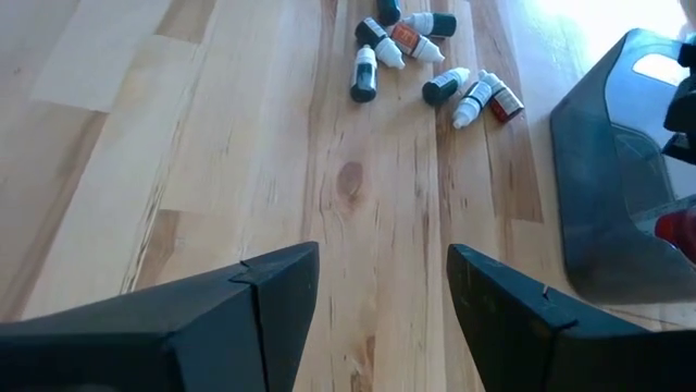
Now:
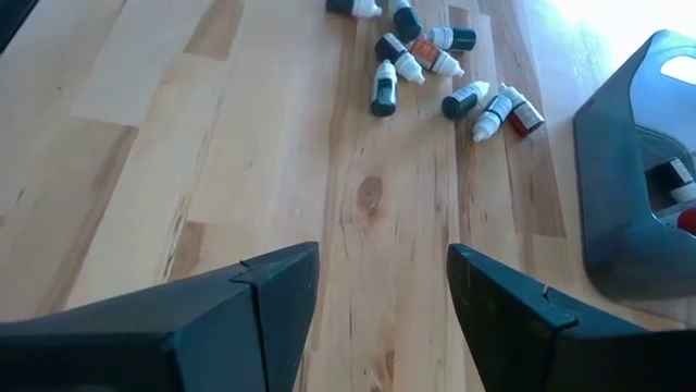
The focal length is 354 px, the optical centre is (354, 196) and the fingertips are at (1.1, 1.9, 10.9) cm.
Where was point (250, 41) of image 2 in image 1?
[226, 23]
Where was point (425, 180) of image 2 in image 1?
[406, 166]
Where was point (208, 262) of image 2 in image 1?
[183, 252]
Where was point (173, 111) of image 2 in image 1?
[144, 96]
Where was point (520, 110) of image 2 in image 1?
[500, 96]
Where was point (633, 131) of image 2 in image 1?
[608, 128]
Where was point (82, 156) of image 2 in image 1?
[45, 142]
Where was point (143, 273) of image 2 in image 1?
[115, 264]
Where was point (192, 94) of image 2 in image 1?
[164, 78]
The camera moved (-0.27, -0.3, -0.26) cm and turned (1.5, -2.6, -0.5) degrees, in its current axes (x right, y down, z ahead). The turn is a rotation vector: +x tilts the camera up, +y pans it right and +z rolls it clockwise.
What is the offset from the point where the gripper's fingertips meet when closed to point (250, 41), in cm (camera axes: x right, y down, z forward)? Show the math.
Match in image 1: (226, 23)
Lens distortion: small
Without the rotation = (226, 23) rotated by (-1.5, 2.6, 0.5) degrees = (247, 36)
Shift in y = 36 - 41 = -5 px, too small to triangulate
Depth ≈ 27.3 cm
Right of the camera = (x - centre x) · depth / focal length = (250 - 354) · 27.3 / 354 = -8.0 cm
Down from the camera = (y - centre y) · depth / focal length = (41 - 196) · 27.3 / 354 = -12.0 cm
From the fingertips = (right, down, depth) - fingertips = (-8.0, -12.0, 27.3) - (1.1, 1.9, 10.9) = (-9.1, -13.9, 16.4) cm
Between the fingers? no
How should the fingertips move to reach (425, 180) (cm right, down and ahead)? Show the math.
Match in image 1: (406, 166)
Lens distortion: small
Without the rotation = (406, 166) rotated by (-1.5, 2.6, 0.5) degrees = (423, 176)
Shift in y = 176 - 180 = -4 px, too small to triangulate
Depth ≈ 25.6 cm
Right of the camera = (x - centre x) · depth / focal length = (425 - 354) · 25.6 / 354 = 5.1 cm
Down from the camera = (y - centre y) · depth / focal length = (180 - 196) · 25.6 / 354 = -1.2 cm
From the fingertips = (right, down, depth) - fingertips = (5.1, -1.2, 25.6) - (1.1, 1.9, 10.9) = (4.0, -3.1, 14.7) cm
Between the fingers? no
